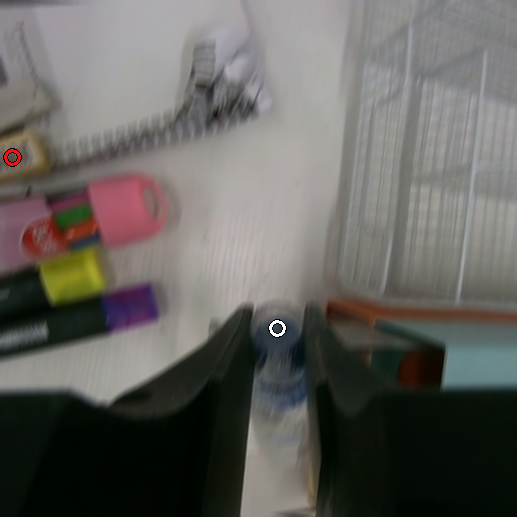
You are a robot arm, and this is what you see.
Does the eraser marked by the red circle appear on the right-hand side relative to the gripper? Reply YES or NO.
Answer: NO
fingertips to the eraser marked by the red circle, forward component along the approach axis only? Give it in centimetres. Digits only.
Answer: 11.6
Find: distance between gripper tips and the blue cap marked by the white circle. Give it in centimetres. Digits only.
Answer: 1.8
